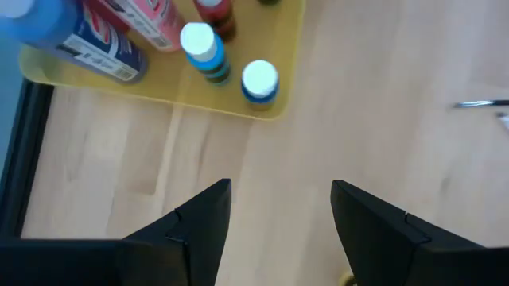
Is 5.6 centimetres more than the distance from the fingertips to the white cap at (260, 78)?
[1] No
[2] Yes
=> [1]
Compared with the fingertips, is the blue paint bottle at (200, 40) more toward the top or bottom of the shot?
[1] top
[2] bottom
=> [1]
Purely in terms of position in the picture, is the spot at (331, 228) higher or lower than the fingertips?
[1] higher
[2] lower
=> [2]
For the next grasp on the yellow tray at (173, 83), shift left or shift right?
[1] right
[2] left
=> [2]
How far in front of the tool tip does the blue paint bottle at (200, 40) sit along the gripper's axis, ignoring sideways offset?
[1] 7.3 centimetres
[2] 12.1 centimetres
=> [2]
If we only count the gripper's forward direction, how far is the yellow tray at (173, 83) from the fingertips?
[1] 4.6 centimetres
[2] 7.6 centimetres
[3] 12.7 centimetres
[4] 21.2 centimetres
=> [4]
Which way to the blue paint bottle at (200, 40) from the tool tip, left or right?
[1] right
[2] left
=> [2]
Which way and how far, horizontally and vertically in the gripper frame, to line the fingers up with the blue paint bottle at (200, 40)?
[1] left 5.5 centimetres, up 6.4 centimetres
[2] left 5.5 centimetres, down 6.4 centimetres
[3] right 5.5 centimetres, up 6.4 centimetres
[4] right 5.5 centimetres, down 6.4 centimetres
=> [1]
